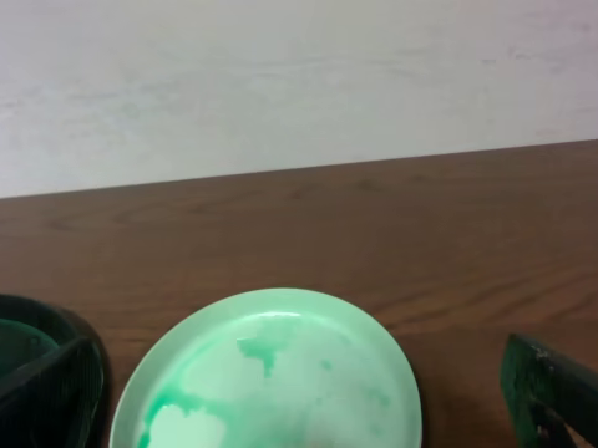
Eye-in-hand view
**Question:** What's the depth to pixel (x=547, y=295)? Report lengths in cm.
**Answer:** 34.0 centimetres.

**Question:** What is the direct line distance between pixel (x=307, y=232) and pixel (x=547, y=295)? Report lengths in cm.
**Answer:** 24.0 centimetres.

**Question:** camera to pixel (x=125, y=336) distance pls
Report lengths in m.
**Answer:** 0.346 metres.

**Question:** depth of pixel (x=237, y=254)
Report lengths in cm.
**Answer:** 43.6 centimetres.

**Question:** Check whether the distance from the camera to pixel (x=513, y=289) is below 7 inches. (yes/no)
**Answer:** No.

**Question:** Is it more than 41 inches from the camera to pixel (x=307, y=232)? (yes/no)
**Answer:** No.

